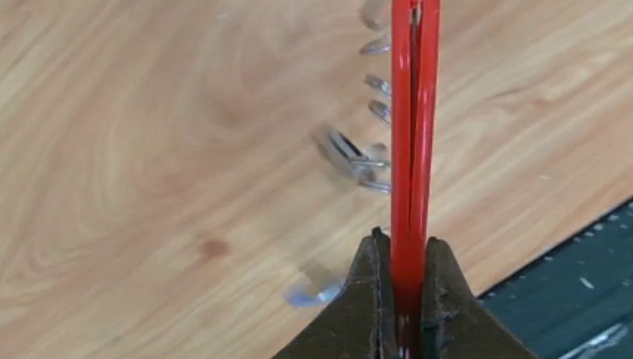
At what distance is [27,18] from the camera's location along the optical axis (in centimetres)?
30.5

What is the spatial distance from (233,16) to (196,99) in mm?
45

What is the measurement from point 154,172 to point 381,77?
4.89 inches

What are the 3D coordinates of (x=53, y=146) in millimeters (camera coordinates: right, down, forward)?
(-126, -16, 334)

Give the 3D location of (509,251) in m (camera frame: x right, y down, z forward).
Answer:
(0.105, 0.039, 0.334)

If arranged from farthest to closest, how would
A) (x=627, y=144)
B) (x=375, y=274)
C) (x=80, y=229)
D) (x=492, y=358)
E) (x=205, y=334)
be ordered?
1. (x=205, y=334)
2. (x=80, y=229)
3. (x=627, y=144)
4. (x=375, y=274)
5. (x=492, y=358)

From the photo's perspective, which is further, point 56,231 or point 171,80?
point 56,231

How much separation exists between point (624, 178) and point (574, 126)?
0.041m

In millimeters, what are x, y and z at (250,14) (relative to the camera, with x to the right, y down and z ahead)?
(-29, -74, 292)

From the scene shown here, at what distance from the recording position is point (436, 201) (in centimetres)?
32.6

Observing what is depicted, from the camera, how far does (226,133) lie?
0.321 metres

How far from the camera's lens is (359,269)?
12.0 cm

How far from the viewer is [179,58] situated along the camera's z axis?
30.5cm

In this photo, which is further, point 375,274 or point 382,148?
point 382,148

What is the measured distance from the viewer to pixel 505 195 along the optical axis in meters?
0.320

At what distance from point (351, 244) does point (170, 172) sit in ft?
0.326

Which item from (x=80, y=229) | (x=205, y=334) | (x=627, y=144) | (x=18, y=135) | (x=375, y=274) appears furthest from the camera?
(x=205, y=334)

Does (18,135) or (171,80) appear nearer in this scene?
(171,80)

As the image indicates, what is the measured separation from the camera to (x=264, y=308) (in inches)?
14.49

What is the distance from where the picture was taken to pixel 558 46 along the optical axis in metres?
0.281

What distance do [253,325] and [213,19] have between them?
17.4 cm

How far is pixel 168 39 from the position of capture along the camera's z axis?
0.302 meters

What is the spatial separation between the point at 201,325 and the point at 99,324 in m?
0.057
